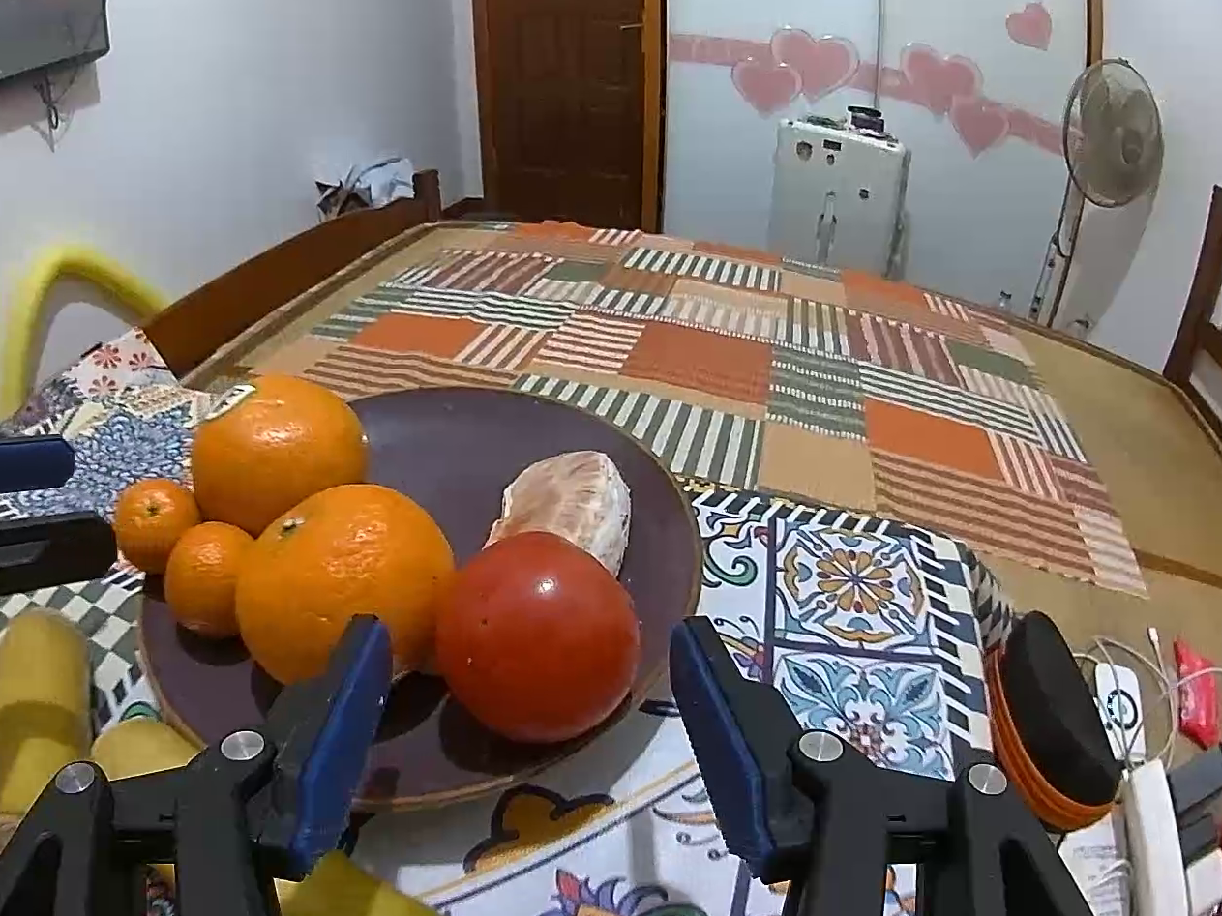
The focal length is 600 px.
Prompt: Assess: is the red tomato at pixel x=535, y=627 too wide for a finger spread of 7.2 centimeters?
Response: No

Prompt: which direction in depth does the red tomato at pixel x=535, y=627 travel to get to the dark plate at pixel x=449, y=448: farther from the camera or closer to it?
Response: Farther

Prompt: If the robot picked up the dark plate at pixel x=449, y=448, which way would it have to carry it in the image to reach the red tomato at pixel x=535, y=627, down or up?
Response: Down

